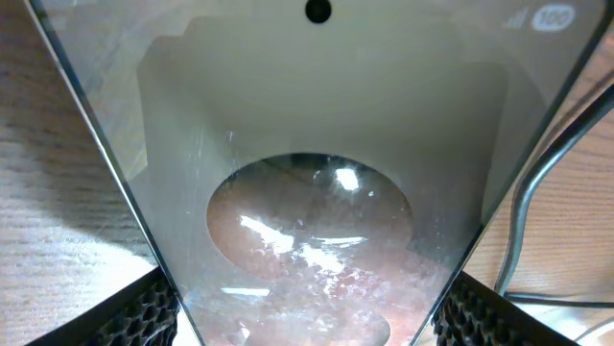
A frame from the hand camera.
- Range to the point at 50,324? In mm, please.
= 98
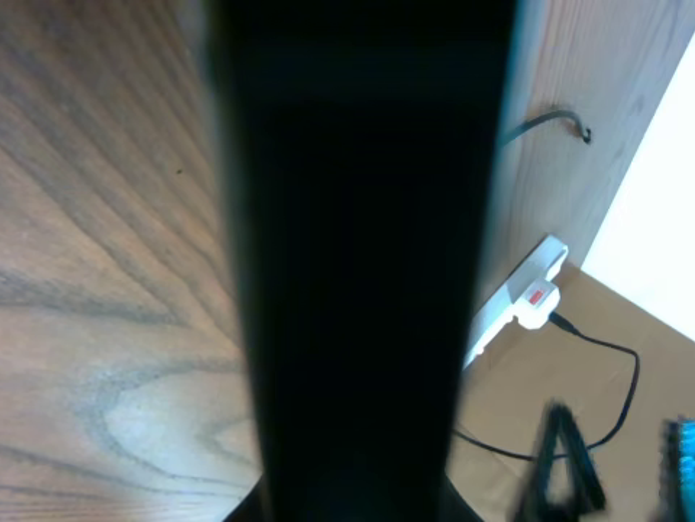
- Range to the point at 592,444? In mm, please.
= 827
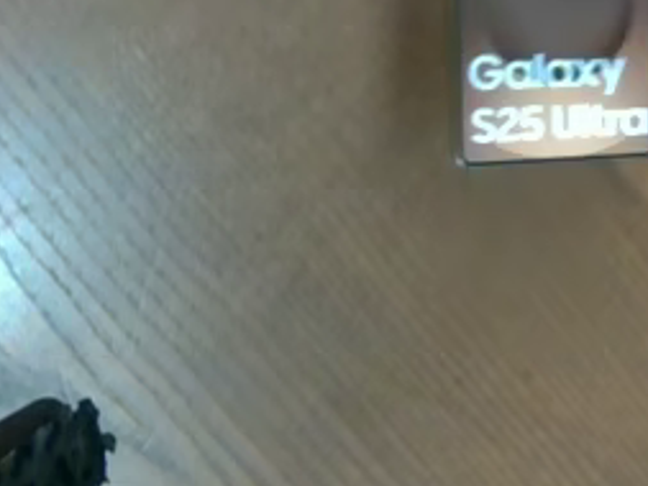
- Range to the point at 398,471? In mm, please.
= 314
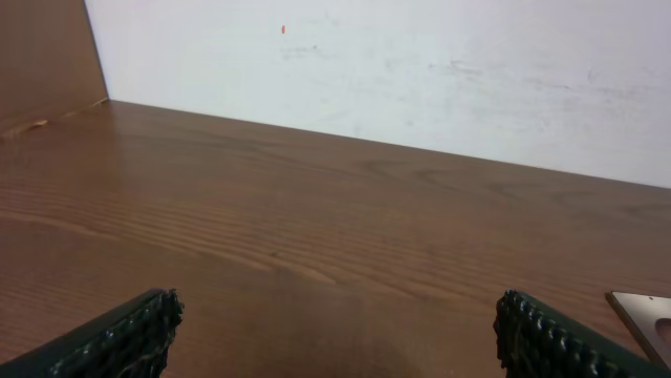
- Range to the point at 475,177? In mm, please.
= 537
